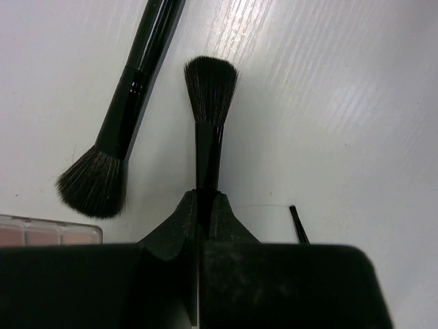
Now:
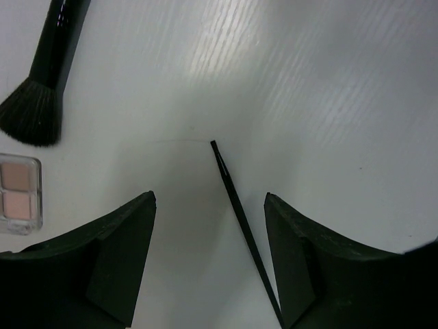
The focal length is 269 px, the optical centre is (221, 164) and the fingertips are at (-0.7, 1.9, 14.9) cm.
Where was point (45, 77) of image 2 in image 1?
[114, 149]
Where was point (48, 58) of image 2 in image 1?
[119, 128]
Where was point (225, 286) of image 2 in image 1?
out of view
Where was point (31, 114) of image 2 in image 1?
[99, 188]
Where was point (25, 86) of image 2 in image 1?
[93, 157]
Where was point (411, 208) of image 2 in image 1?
out of view
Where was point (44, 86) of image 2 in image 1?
[114, 157]
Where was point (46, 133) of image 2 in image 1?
[113, 206]
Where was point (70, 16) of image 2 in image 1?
[145, 83]
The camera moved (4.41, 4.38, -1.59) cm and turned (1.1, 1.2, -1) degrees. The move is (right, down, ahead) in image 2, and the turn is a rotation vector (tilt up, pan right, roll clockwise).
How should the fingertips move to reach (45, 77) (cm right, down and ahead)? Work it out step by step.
Match in image 1: (114, 149)
Lens distortion: small
Without the rotation = (114, 149) rotated by (-1.1, -1.2, 1) degrees = (108, 152)
Parallax in y = 152 - 77 = 75 px
Pixels from centre = 152 - 164 = -12 px
Depth = (focal length * move down - pixels from centre * move ahead) / parallax = (269 * 4.38 - (-12) * (-1.59)) / 75 = (1178.22 - 19.08) / 75 = 1159.14 / 75 = 15.5 cm
Right of the camera ≈ -10.3 cm
Down from the camera ≈ -5.1 cm
From the fingertips = (right, down, depth) - fingertips = (-10.3, -5.1, 15.5) - (-0.7, 1.9, 14.9) = (-9.6, -7.0, 0.6) cm
Would closing now pinch that exact spot? no
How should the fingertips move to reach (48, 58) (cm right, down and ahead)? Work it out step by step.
Match in image 1: (119, 128)
Lens distortion: small
Without the rotation = (119, 128) rotated by (-1.1, -1.2, 1) degrees = (113, 131)
Parallax in y = 131 - 58 = 73 px
Pixels from centre = 131 - 164 = -33 px
Depth = (focal length * move down - pixels from centre * move ahead) / parallax = (269 * 4.38 - (-33) * (-1.59)) / 73 = (1178.22 - 52.47) / 73 = 1125.75 / 73 = 15.4 cm
Right of the camera ≈ -10.0 cm
Down from the camera ≈ -6.2 cm
From the fingertips = (right, down, depth) - fingertips = (-10.0, -6.2, 15.4) - (-0.7, 1.9, 14.9) = (-9.3, -8.1, 0.5) cm
Would closing now pinch that exact spot? no
